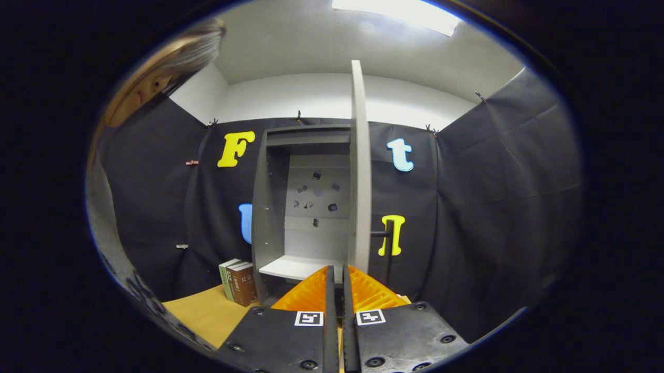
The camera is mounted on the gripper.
Depth estimate for the surface at 423,172, please. Measure in cm. Round it.
=> It's 84 centimetres away.
Camera-to-surface at 278,108 range? Measure in cm. Round it.
=> 107 centimetres.
Can you tell me whether the surface at 400,105 or the surface at 194,235 is closer to the camera?
=> The surface at 194,235 is closer.
Quick check: how far is the surface at 389,187 from the surface at 194,235? Measure in cm. Round it.
=> Roughly 115 centimetres.
